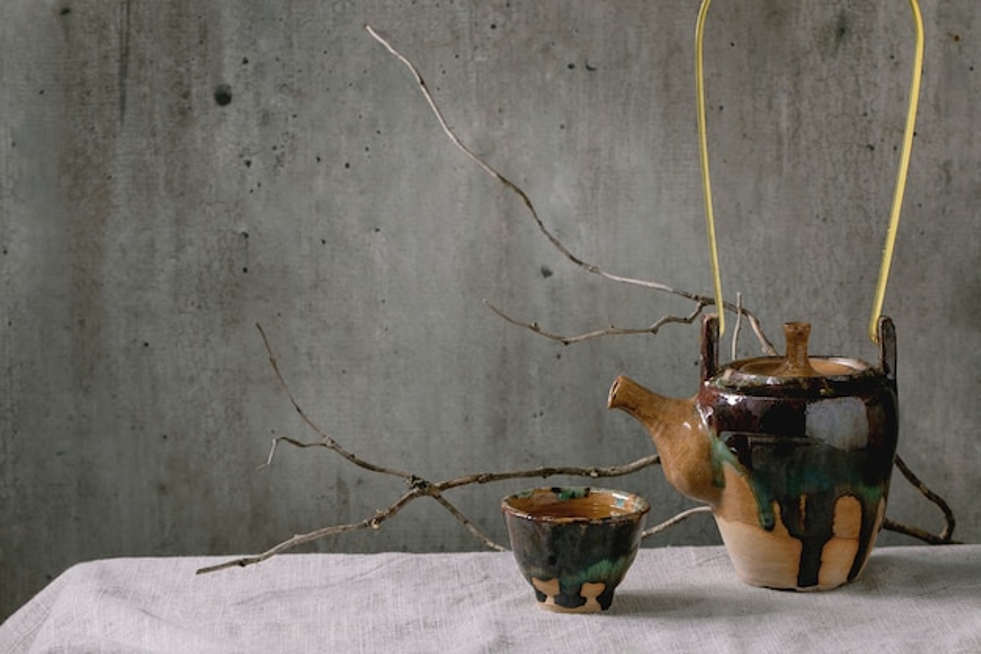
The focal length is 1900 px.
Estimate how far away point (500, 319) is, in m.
1.427
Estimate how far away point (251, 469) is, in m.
1.443
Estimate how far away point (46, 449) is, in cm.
143.6
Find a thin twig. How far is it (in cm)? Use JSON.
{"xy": [547, 232], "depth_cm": 139.0}
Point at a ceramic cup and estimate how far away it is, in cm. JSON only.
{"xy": [574, 543], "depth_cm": 112.1}
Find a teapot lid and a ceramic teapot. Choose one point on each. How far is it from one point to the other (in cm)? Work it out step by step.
Teapot lid: pixel (793, 364), depth ~ 118.2 cm
Ceramic teapot: pixel (784, 454), depth ~ 113.9 cm
Difference across the image ~ 5.4 cm
Depth difference = 118.2 - 113.9 = 4.3 cm
Total distance = sqrt(difference across the image**2 + depth difference**2) = sqrt(5.4**2 + 4.3**2) = 6.9 cm
